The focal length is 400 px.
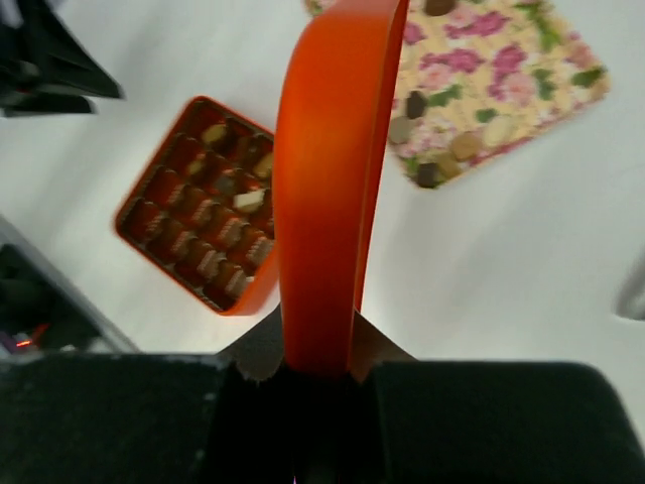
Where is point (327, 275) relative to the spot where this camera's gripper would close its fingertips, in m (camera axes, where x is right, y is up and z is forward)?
(0.003, 0.013, -0.090)

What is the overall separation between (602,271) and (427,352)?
17.5 cm

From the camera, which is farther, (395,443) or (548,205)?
(548,205)

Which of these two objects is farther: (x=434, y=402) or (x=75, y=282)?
(x=75, y=282)

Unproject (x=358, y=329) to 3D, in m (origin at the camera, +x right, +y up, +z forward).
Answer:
(0.008, -0.021, 0.096)

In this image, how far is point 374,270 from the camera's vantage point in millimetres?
407

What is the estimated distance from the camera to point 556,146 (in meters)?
0.39

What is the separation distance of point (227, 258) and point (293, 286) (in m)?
0.38

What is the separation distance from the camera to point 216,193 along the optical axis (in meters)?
0.44

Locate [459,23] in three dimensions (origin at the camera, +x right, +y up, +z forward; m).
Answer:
(0.147, 0.237, 0.425)

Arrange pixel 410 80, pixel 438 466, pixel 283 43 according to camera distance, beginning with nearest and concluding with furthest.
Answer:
pixel 438 466 → pixel 410 80 → pixel 283 43

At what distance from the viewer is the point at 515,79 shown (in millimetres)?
402

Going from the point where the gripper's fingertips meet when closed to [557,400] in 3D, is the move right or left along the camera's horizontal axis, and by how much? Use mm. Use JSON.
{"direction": "right", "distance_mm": 22}

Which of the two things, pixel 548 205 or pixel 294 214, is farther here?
pixel 548 205

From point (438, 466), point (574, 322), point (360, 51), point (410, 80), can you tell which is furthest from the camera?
point (410, 80)

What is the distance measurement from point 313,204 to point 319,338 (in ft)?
0.09

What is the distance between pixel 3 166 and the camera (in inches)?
21.77

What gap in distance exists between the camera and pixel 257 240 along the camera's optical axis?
0.42 m

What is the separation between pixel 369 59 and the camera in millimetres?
53

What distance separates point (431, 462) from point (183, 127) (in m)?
0.46

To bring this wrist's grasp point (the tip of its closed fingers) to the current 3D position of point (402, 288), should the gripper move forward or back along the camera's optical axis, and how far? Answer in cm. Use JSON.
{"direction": "forward", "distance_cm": 24.8}

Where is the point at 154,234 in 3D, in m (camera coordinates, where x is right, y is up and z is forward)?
(-0.189, 0.008, 0.439)

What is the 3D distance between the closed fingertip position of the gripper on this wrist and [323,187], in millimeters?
100

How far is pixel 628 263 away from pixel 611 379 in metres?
0.10

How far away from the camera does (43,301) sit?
48.2 centimetres

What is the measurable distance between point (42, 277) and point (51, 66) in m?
0.29

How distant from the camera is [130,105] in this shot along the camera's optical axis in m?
0.52
